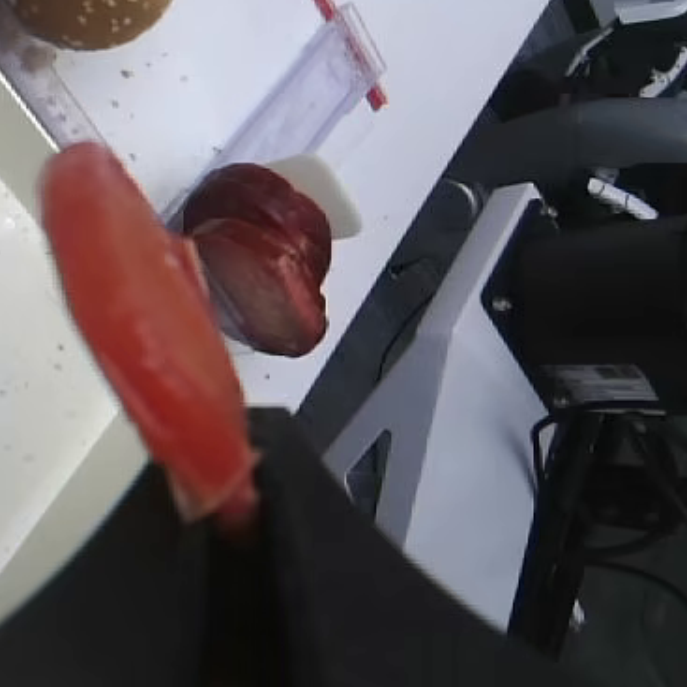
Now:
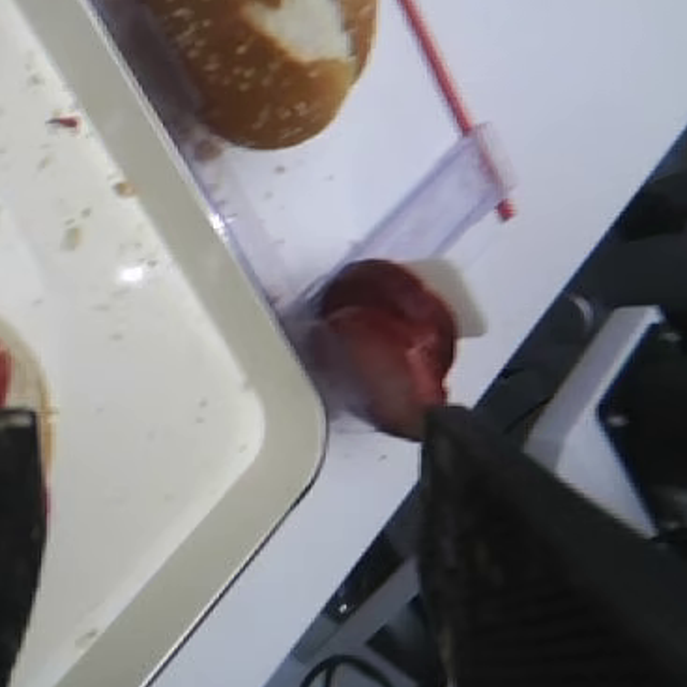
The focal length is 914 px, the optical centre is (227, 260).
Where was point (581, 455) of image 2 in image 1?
[469, 345]
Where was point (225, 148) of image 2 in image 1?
[56, 54]
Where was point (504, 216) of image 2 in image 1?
[375, 104]
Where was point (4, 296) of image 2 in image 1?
out of view
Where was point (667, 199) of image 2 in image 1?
[541, 74]
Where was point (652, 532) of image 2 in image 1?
[543, 412]
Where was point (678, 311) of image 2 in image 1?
[557, 186]
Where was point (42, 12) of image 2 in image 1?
out of view
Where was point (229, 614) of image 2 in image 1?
hidden
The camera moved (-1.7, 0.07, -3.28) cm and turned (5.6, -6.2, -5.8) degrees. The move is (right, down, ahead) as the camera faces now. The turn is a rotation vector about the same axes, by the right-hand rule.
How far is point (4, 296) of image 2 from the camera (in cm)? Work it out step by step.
In image 1: out of view, so can't triangulate
Depth by eye: about 29.3 cm
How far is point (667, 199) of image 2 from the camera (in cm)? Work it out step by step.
In image 1: (541, 74)
Lens distortion: small
Without the rotation = (541, 74) rotated by (-5.6, 6.2, 5.8) degrees = (665, 198)
Shift in x = 665 - 667 = -2 px, too small to triangulate
Depth by eye: about 117.3 cm
